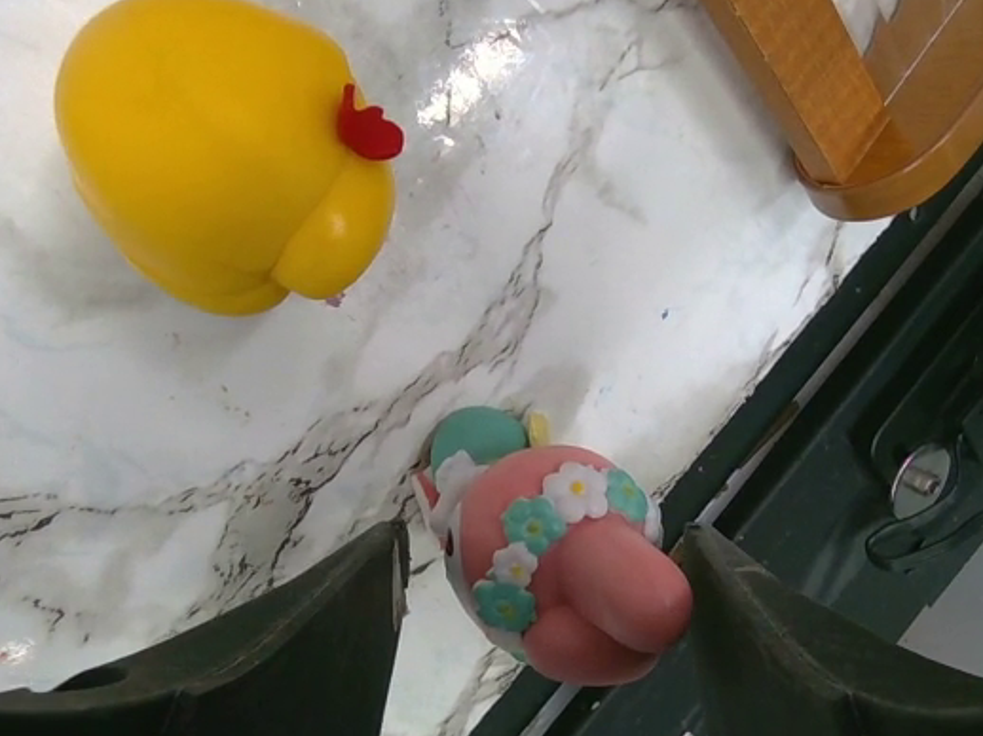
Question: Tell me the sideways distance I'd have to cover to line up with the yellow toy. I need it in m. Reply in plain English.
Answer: Close to 0.031 m to the left.

